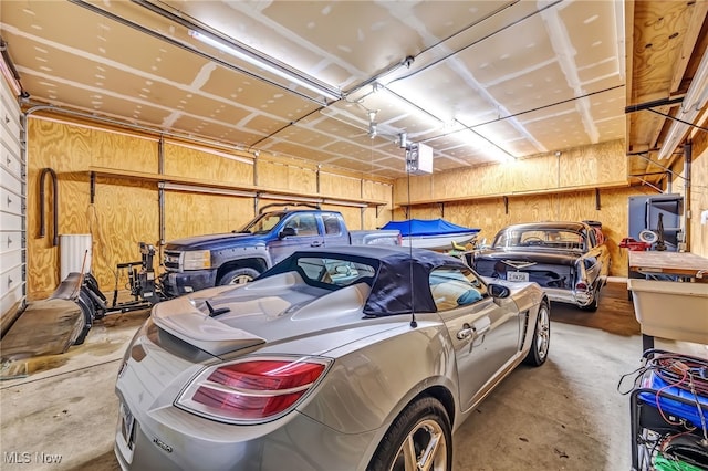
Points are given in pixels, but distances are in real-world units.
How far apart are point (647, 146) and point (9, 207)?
35.0 ft

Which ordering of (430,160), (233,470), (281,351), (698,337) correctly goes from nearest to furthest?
1. (233,470)
2. (281,351)
3. (698,337)
4. (430,160)

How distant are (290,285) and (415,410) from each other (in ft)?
3.96

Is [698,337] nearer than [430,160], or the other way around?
[698,337]

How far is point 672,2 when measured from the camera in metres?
1.97

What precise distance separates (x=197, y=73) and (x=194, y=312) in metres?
4.30

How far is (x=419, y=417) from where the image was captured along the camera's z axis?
51.4 inches

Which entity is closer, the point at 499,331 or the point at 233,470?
the point at 233,470

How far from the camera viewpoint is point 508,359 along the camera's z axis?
231 centimetres

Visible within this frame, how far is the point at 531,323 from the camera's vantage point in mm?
2729

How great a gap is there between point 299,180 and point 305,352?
8949mm

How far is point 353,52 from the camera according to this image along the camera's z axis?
3883 millimetres

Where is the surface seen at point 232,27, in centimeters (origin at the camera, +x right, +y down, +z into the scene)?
(-139, -239, 341)

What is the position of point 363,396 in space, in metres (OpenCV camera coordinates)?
(0.03, 0.59, 1.10)

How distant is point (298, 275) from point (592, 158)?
31.5 feet

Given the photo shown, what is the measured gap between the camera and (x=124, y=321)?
4730mm

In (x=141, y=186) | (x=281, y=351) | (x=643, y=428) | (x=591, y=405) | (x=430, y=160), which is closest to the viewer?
(x=281, y=351)

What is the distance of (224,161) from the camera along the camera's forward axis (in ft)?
25.9

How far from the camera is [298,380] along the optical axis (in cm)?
103

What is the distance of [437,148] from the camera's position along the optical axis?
28.0 ft

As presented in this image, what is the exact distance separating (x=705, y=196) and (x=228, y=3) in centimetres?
626

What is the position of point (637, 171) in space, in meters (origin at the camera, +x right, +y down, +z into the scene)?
(7.36, -1.65, 7.71)

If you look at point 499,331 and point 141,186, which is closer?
point 499,331
